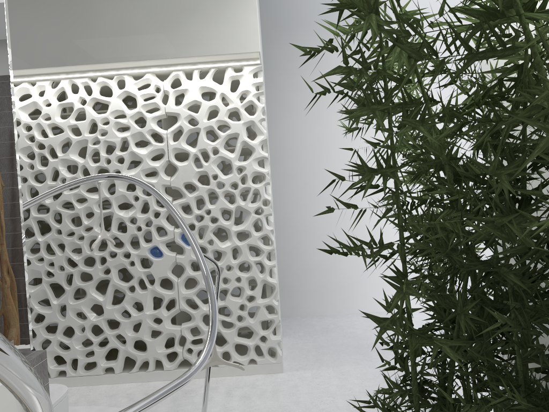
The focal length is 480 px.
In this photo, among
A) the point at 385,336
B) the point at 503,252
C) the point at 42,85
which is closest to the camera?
the point at 503,252

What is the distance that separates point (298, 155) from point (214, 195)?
7.73 ft

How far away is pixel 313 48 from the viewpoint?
1.74m

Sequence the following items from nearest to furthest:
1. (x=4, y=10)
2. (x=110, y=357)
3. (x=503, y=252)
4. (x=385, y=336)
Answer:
(x=503, y=252) < (x=4, y=10) < (x=110, y=357) < (x=385, y=336)

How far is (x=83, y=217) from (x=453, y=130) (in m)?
4.01

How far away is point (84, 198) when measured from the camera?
15.9 ft

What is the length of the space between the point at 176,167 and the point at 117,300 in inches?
85.3

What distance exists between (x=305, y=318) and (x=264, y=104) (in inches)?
134

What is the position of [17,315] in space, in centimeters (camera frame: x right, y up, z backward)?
(-138, -59, -255)

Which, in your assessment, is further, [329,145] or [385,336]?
[329,145]

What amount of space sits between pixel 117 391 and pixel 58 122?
2.73 m

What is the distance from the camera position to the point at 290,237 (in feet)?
23.1

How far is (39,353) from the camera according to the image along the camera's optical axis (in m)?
2.56

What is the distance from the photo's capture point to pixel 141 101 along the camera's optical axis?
4810mm

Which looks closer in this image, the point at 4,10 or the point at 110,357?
the point at 4,10

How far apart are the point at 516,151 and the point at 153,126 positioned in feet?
12.0

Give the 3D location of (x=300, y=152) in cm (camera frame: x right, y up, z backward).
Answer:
(38, 80, -704)

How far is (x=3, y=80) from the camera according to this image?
2542 millimetres

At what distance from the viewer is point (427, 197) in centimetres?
349

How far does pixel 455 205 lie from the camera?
2097 millimetres

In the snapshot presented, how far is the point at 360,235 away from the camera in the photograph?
7041mm

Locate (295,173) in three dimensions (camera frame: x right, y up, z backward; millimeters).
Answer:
(314, 488, -7042)

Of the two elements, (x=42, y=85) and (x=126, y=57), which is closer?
(x=126, y=57)
